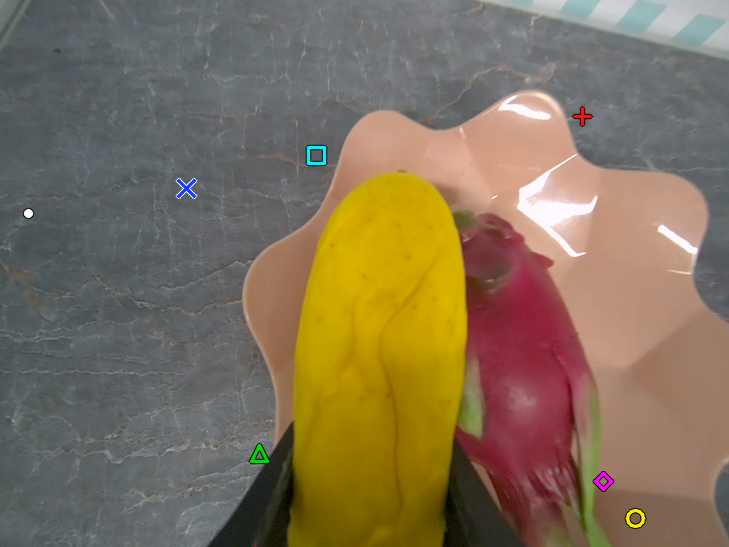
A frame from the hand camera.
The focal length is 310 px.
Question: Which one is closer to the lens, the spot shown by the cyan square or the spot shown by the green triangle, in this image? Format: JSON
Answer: {"value": "spot shown by the green triangle"}

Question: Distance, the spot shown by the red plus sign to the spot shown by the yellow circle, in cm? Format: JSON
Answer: {"value_cm": 26.0}

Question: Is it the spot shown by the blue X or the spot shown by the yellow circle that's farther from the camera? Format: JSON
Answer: {"value": "spot shown by the blue X"}

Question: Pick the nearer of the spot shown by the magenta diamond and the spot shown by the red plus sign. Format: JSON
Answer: {"value": "spot shown by the magenta diamond"}

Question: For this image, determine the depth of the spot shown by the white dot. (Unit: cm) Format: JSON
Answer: {"value_cm": 20.4}

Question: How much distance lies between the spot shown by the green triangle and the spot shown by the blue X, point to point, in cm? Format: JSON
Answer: {"value_cm": 17.3}

